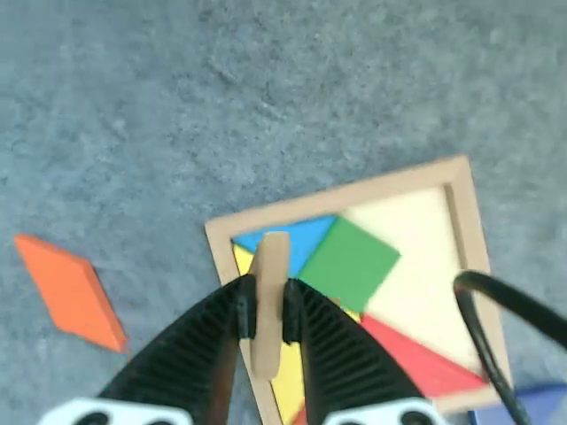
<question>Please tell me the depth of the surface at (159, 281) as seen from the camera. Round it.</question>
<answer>19 cm</answer>
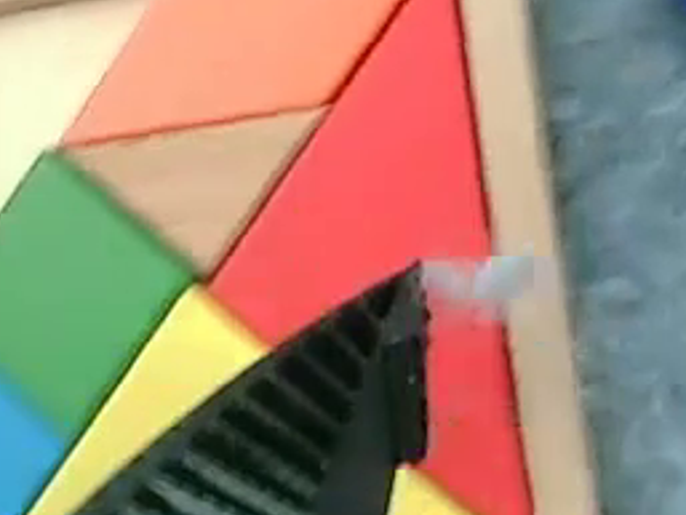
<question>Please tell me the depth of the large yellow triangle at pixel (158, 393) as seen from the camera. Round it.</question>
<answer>21 cm</answer>
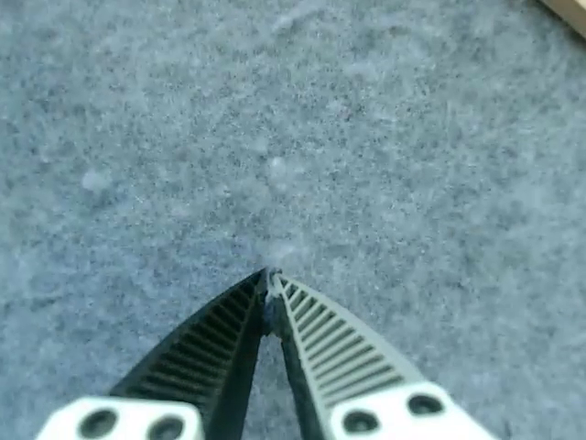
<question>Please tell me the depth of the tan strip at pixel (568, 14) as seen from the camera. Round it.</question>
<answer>12 cm</answer>
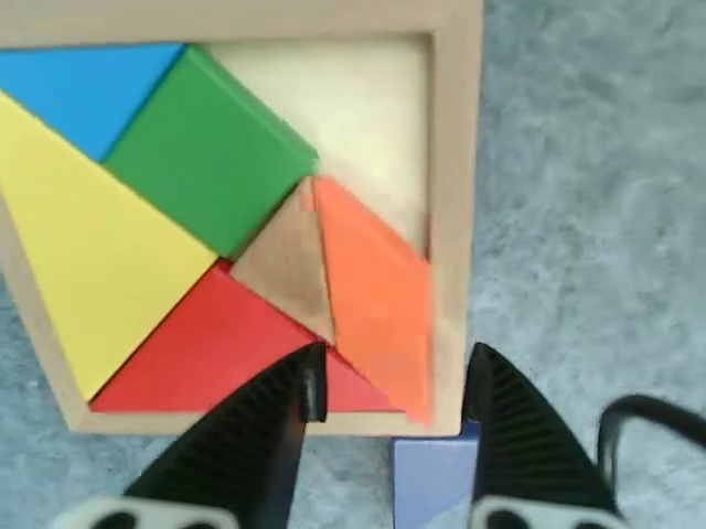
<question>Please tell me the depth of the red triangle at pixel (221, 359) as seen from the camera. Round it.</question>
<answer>14 cm</answer>
